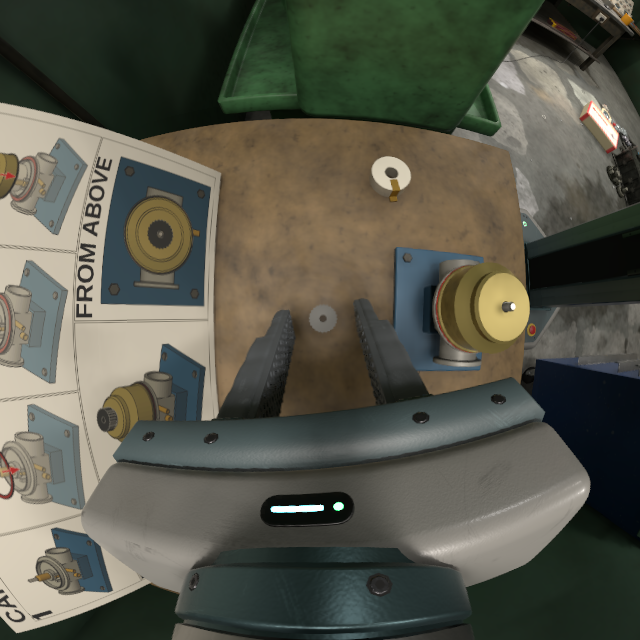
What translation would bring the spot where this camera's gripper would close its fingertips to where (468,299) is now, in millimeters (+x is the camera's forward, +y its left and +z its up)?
(-45, -92, 13)

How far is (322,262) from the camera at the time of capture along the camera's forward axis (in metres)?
0.27

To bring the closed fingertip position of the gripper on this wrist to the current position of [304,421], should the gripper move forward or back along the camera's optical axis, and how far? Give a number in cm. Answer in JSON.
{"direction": "back", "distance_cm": 13.3}

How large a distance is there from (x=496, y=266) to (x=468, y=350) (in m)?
0.07

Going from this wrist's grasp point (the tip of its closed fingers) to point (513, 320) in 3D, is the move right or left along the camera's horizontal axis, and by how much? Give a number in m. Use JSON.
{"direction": "right", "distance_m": 0.123}

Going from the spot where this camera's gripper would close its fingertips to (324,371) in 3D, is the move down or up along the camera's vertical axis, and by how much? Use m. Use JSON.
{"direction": "down", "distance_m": 0.050}

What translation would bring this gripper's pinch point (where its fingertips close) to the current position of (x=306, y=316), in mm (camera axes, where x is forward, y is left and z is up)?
(63, 16, 3)

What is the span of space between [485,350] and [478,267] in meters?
0.06

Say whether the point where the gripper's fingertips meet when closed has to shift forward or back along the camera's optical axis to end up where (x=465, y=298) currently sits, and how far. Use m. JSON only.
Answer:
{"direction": "back", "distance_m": 0.043}

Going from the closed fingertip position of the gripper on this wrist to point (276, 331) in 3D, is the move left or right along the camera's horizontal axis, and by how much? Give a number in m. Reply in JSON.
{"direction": "left", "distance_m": 0.029}

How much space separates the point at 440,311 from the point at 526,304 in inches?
2.53

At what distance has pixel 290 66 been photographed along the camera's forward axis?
1.236ft

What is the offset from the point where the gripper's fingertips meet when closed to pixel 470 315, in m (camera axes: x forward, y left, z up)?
(-0.045, -0.093, 0.003)

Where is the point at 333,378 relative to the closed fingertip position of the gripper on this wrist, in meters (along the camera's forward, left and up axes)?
(0.063, -0.010, -0.057)

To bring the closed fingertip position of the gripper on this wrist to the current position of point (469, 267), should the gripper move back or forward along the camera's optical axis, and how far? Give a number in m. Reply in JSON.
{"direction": "back", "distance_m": 0.028}

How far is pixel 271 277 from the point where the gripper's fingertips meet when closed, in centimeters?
9.1

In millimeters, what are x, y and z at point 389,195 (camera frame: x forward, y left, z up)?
(265, -71, 128)

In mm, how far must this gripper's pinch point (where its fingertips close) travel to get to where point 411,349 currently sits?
103

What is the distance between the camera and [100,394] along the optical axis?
16.4 centimetres

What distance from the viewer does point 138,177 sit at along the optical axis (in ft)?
0.61
